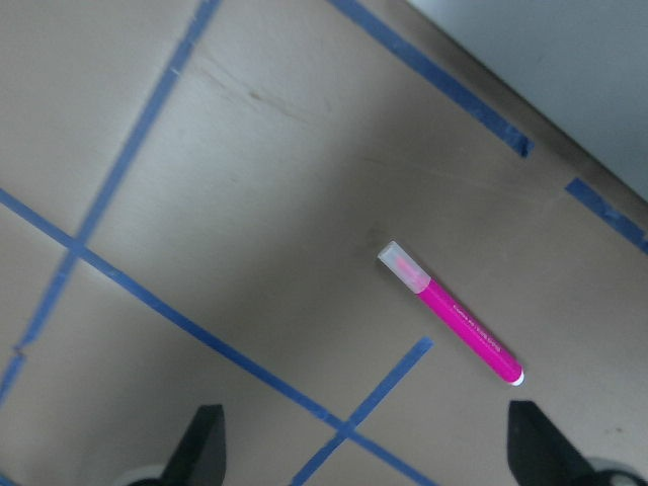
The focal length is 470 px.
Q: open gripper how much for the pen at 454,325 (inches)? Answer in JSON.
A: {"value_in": 0.7}
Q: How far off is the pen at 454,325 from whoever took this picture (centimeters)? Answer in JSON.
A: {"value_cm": 31.8}
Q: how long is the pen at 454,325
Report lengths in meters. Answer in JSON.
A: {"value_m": 0.137}
